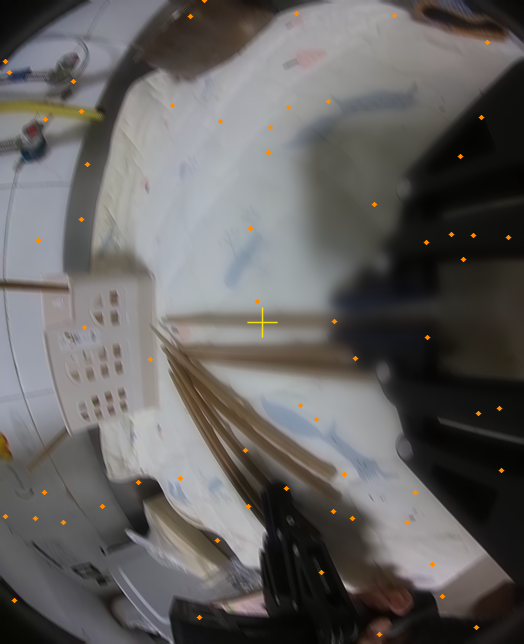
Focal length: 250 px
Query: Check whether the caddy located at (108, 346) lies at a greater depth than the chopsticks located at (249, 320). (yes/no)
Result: yes
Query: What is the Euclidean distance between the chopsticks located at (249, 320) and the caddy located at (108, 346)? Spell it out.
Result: one hundred eighty-seven millimetres
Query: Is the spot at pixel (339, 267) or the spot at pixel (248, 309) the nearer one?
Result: the spot at pixel (339, 267)
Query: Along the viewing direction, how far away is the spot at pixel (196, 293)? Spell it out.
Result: two hundred eleven millimetres
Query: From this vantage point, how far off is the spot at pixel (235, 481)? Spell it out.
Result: two hundred eight millimetres
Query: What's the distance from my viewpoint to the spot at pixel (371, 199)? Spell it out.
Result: one hundred seven millimetres
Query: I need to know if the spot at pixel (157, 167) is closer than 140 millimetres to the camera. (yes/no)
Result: no
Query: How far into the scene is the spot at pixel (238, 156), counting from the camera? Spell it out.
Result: one hundred sixty-two millimetres
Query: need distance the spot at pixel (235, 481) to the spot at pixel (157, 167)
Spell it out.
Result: three hundred eighty-four millimetres
